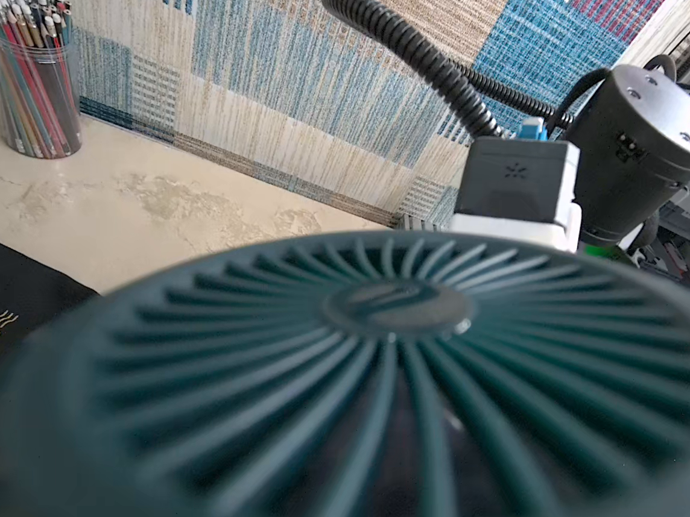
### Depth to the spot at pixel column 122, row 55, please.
Approximately 69.2 centimetres.

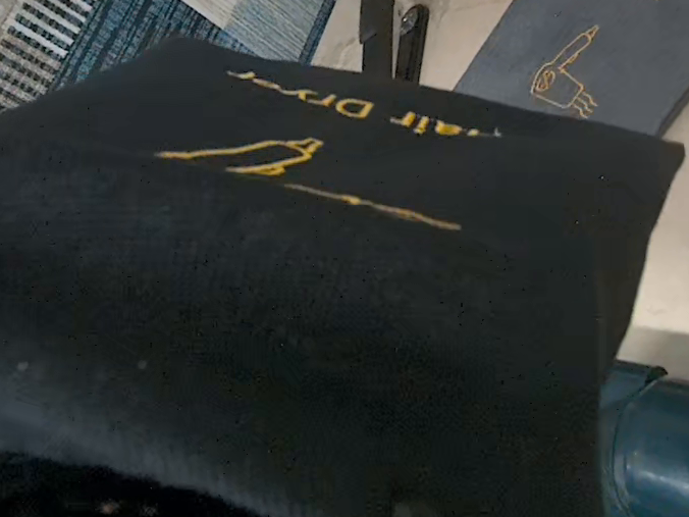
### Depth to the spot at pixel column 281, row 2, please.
Approximately 92.1 centimetres.

